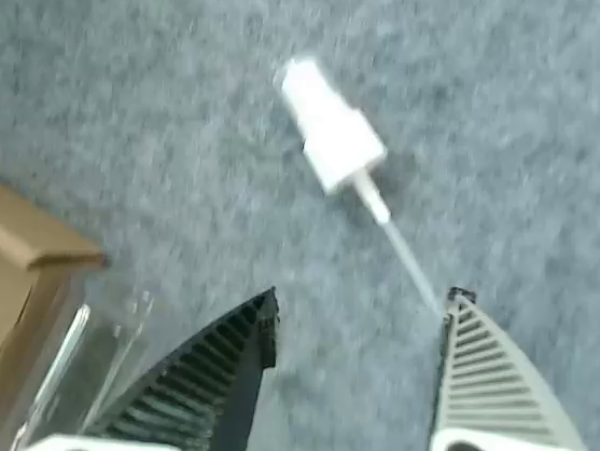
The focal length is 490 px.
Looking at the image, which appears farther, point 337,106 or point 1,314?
point 1,314

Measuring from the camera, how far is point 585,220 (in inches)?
6.32

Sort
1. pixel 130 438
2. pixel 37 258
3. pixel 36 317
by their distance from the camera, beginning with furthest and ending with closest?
1. pixel 36 317
2. pixel 37 258
3. pixel 130 438

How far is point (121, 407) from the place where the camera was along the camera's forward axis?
0.086 m

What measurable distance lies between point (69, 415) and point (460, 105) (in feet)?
0.604

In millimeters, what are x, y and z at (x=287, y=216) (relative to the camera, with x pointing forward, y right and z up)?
(173, -5, 3)

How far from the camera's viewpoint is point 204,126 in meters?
0.177

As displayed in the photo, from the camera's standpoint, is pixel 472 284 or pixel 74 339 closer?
pixel 472 284

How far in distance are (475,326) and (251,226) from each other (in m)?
0.089

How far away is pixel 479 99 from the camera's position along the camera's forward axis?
0.164m

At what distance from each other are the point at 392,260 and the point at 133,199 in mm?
98

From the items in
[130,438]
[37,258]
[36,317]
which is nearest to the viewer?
[130,438]

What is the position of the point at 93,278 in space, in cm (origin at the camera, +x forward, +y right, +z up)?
(18.4, -7.9, -2.0)

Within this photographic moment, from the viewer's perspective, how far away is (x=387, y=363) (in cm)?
16.9

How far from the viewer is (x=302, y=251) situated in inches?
6.80

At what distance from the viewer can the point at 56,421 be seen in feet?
0.615

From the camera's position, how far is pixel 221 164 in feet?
0.578

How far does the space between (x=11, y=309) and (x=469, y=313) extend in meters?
0.170

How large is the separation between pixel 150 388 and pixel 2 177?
0.139 metres

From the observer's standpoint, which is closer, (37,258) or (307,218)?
(37,258)

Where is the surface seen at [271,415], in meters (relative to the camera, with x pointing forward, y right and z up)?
(0.176, -0.010, -0.069)

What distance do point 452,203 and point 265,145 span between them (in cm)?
6.8

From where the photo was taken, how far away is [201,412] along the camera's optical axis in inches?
3.44
